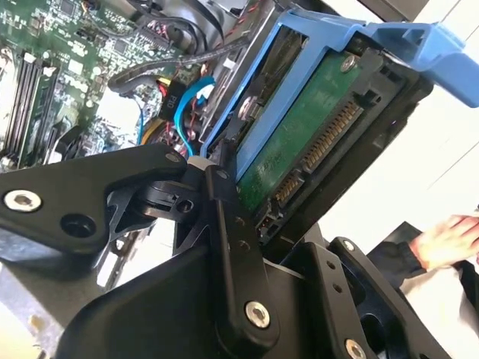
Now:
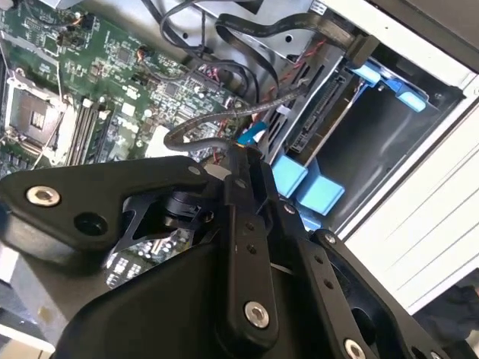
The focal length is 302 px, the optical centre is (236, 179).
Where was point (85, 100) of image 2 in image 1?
[26, 54]
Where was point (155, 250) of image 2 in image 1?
hidden
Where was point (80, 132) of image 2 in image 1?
[24, 90]
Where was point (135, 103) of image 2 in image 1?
[83, 60]
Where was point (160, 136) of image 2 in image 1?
[110, 95]
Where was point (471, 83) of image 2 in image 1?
hidden
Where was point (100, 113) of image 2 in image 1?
[45, 69]
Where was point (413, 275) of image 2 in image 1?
[354, 229]
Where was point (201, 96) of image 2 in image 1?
[152, 54]
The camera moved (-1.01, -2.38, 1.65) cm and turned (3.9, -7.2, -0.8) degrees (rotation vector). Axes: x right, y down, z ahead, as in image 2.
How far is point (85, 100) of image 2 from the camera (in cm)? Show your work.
Match in image 1: (26, 54)
Lens distortion: small
Without the rotation = (26, 54) rotated by (-3.9, 7.2, 0.8) degrees = (84, 83)
Shift in y = 83 - 100 = -17 px
Pixels from centre = 83 - 179 = -96 px
Depth = (focal length × move down - pixels from centre × move ahead) / shift = (302 × (-2.38) - (-96) × 1.65) / (-17) = (-718.76 - (-158.4)) / (-17) = -560.36 / (-17) = 33.0 cm
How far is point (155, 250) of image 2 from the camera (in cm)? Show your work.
Match in image 1: hidden, so can't triangulate
Depth ≈ 42.2 cm
